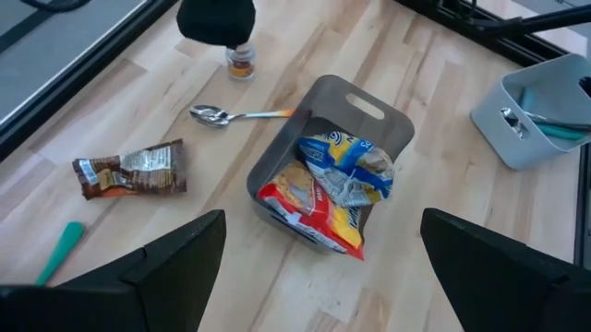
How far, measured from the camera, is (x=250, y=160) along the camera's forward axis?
404 mm

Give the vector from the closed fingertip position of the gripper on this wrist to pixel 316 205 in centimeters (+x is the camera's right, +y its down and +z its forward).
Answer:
(0.7, 1.6, 17.8)

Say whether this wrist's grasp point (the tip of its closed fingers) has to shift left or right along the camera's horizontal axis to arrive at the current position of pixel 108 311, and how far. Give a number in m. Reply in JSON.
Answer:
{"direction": "left", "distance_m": 0.042}

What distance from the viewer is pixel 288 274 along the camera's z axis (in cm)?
35.6

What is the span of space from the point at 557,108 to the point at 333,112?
16.35 inches

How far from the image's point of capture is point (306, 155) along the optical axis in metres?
0.363

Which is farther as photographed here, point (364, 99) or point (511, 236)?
point (511, 236)

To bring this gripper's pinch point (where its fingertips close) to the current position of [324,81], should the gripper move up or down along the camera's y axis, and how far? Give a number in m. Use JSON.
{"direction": "up", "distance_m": 0.131}

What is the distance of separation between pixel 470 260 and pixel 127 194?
1.217ft

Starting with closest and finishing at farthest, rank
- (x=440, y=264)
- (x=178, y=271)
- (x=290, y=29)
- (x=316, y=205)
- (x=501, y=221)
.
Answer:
(x=178, y=271) → (x=440, y=264) → (x=316, y=205) → (x=501, y=221) → (x=290, y=29)

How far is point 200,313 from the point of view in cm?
8.7

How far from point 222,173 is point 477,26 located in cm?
54.8

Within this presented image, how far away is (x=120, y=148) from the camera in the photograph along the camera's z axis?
1.243 ft

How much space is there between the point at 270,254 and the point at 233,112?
20.6 centimetres

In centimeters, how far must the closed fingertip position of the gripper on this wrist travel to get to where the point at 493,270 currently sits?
5.3

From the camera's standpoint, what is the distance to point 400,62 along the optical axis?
52.3 centimetres

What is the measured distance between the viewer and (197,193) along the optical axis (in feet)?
1.229

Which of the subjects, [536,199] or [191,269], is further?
[536,199]

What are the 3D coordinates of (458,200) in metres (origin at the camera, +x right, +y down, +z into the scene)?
(0.235, 0.047, 0.436)

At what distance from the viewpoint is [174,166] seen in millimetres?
366

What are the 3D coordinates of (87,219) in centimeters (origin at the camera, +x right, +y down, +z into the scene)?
(-24.3, 5.8, 34.1)

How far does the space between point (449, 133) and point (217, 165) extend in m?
0.365

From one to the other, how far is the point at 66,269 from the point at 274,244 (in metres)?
0.226

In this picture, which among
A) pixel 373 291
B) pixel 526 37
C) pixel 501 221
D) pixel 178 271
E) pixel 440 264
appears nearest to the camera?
pixel 178 271

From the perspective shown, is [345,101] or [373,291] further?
[345,101]

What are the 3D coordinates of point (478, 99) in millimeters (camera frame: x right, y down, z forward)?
(318, -123, 522)

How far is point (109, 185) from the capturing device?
0.343 m
